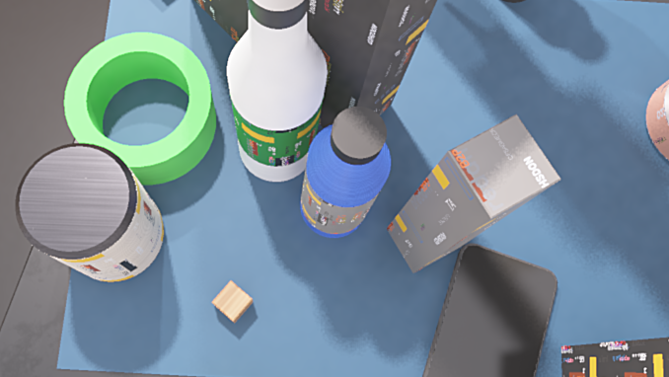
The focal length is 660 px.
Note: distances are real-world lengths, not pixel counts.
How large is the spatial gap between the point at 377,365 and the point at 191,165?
20.7 centimetres

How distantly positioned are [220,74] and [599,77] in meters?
0.32

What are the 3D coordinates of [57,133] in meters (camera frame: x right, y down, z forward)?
(-0.542, -0.107, 1.257)

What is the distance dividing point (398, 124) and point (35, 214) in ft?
0.94

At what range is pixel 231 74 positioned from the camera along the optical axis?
38.4cm

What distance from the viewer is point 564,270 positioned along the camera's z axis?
520 millimetres

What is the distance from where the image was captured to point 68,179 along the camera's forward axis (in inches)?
15.47

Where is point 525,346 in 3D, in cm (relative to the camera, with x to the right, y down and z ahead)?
(13.9, 11.6, 49.3)

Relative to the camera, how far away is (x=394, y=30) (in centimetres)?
36.9

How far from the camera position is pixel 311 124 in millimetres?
428

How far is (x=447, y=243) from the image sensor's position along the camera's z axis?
15.88 inches

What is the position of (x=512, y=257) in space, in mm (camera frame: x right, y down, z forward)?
(135, 52, 512)

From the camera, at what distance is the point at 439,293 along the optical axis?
50.6 centimetres

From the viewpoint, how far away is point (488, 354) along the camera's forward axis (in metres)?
0.49

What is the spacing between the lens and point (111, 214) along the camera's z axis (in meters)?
0.39
